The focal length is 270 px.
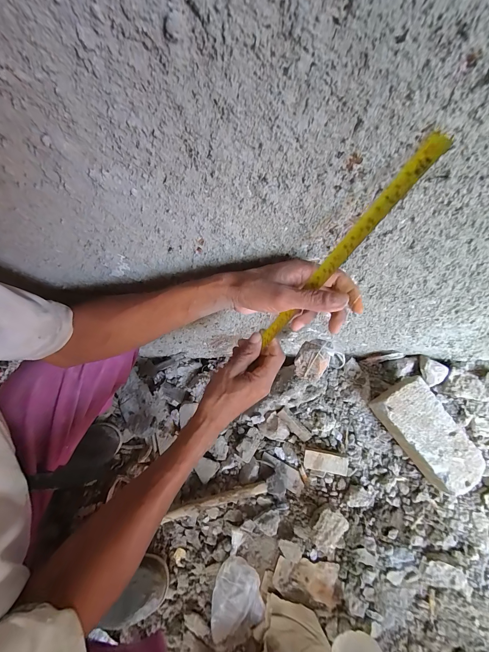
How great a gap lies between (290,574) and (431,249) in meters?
0.608

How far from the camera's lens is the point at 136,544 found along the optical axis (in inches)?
10.23

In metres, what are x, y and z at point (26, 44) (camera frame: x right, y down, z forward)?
(-0.131, -0.168, 0.158)

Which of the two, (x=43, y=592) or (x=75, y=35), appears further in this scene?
(x=43, y=592)

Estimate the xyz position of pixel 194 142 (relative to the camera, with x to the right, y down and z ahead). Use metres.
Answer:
(-0.040, -0.142, 0.211)

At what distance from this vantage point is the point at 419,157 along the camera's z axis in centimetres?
21.2

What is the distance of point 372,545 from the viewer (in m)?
0.539

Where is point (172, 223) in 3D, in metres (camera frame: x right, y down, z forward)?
(-0.077, -0.107, 0.283)

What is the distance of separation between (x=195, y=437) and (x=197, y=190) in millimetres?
265

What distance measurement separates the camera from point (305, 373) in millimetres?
490

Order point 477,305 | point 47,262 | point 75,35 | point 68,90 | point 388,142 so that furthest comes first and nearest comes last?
1. point 477,305
2. point 47,262
3. point 388,142
4. point 68,90
5. point 75,35

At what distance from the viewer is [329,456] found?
57.9cm

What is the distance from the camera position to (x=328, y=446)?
598 mm

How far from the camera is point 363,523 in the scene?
0.557 metres

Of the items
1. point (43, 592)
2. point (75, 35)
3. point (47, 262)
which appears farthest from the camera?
point (47, 262)

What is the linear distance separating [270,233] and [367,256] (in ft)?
0.413

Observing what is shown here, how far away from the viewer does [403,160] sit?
22.2 cm

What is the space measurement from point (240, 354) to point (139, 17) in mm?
299

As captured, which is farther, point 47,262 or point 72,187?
point 47,262

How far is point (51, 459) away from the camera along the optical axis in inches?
15.88

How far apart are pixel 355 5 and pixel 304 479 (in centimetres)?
66.8

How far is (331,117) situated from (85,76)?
0.165 m

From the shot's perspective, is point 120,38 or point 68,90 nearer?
point 120,38
